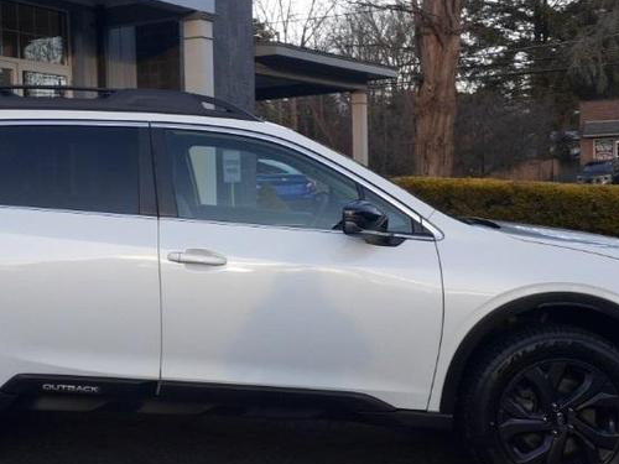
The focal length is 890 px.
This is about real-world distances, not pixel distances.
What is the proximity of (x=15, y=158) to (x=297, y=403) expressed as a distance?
5.64 feet

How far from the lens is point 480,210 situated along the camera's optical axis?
15.2 m

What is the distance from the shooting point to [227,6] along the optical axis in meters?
14.3

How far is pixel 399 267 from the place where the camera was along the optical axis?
3.91 metres

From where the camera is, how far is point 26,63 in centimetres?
1241

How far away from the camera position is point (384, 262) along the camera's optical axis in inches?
154

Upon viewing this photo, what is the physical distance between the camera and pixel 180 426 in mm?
5038

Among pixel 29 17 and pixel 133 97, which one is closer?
pixel 133 97

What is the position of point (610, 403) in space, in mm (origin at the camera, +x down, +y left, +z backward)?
(731, -1278, -3999)

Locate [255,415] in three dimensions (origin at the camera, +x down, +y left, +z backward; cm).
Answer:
(81, 24, -398)

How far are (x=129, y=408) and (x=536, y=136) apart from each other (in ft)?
127

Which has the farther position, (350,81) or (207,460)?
(350,81)

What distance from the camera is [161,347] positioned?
3904 millimetres

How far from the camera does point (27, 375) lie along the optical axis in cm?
391

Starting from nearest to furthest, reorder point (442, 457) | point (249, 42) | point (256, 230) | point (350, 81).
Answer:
point (256, 230) → point (442, 457) → point (249, 42) → point (350, 81)

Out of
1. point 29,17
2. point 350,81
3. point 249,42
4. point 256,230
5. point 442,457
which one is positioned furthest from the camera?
point 350,81

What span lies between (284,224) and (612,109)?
4569 cm

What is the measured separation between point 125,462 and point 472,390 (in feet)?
5.75

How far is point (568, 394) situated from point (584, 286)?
1.57 feet

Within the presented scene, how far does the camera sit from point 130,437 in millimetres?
4809

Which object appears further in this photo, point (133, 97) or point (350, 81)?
point (350, 81)

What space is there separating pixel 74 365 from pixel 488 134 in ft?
113

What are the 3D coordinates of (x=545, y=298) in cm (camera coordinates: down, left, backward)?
(28, -100, -393)
